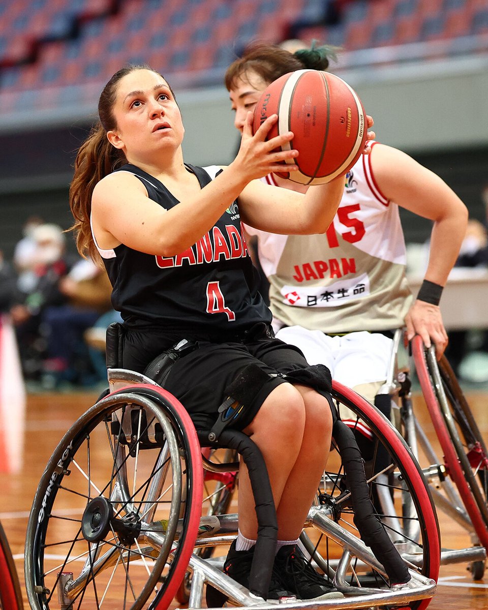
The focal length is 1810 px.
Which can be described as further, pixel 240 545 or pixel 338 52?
pixel 338 52

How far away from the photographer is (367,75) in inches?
763

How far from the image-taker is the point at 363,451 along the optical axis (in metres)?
4.71

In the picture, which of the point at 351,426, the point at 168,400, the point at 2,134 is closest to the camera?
the point at 168,400

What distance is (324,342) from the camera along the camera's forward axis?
5309mm

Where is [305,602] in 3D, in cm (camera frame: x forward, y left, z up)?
(345, -12, -57)

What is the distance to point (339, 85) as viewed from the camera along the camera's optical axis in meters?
3.90

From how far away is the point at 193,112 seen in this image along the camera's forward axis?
70.0ft

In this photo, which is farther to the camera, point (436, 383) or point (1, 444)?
point (1, 444)

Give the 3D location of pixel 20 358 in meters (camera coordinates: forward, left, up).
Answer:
(21.06, 2.60, -0.62)

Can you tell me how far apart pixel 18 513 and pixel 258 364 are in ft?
11.9

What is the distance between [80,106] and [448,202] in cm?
1728

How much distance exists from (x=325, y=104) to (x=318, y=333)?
163cm

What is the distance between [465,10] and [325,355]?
49.0ft

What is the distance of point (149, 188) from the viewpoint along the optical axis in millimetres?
4156

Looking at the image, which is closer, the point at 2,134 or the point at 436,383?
the point at 436,383

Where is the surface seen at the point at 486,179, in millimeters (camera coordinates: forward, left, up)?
(20391, -2727, 1416)

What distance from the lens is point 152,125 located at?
166 inches

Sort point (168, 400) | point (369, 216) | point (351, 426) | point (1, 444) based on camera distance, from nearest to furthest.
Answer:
point (168, 400) < point (351, 426) < point (369, 216) < point (1, 444)

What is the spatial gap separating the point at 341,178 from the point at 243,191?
530mm

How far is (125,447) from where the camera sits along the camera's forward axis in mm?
4410

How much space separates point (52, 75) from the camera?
25.2 meters

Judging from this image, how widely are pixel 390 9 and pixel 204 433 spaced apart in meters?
17.6
